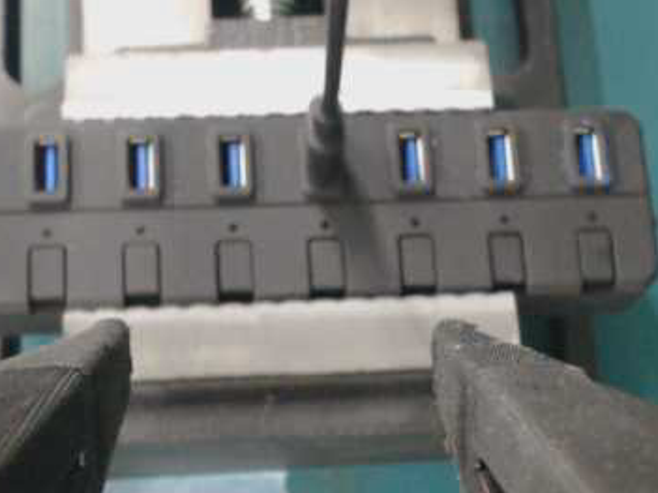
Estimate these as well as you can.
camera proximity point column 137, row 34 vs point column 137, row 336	point column 137, row 336
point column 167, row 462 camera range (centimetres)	29.2
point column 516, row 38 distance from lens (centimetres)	36.0
